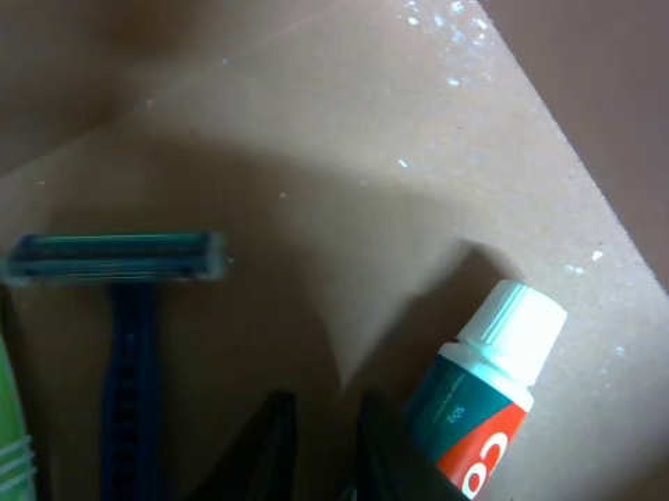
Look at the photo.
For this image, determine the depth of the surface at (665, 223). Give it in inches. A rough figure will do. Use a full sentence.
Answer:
The camera's distance to the surface at (665, 223) comes out to 4 inches.
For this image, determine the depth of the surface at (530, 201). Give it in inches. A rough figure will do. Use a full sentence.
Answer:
The camera's distance to the surface at (530, 201) comes out to 5 inches.
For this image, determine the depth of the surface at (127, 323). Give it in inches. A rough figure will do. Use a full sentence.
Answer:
The camera's distance to the surface at (127, 323) comes out to 4 inches.
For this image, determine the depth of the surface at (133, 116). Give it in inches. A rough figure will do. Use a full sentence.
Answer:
The camera's distance to the surface at (133, 116) comes out to 4 inches.
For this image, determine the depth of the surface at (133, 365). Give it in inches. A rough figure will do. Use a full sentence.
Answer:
The camera's distance to the surface at (133, 365) comes out to 4 inches.
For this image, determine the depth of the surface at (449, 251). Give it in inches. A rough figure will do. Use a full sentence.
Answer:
The camera's distance to the surface at (449, 251) comes out to 5 inches.
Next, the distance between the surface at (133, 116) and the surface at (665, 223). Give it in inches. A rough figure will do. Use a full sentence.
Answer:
A straight line from the surface at (133, 116) to the surface at (665, 223) would be 5 inches long.
